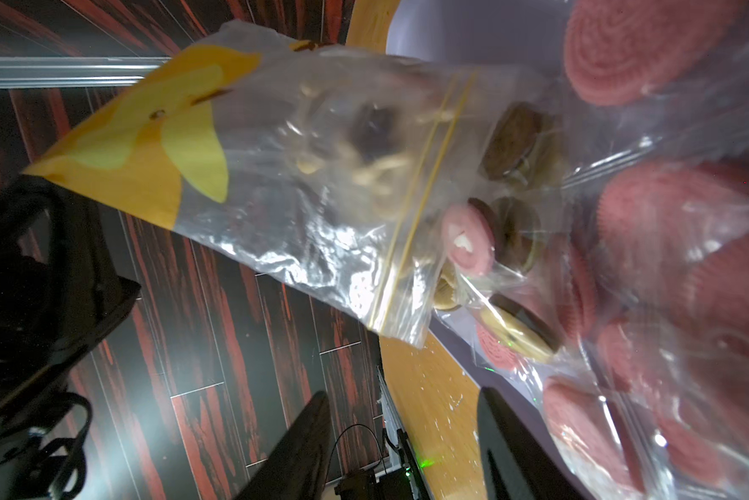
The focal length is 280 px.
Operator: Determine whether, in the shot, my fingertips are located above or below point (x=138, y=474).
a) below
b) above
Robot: b
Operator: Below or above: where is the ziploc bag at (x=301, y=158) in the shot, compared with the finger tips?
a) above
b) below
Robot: a
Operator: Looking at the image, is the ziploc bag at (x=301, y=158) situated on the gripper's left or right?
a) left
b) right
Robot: a
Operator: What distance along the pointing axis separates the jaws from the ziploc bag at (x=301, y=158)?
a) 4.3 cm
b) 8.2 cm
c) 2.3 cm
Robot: a
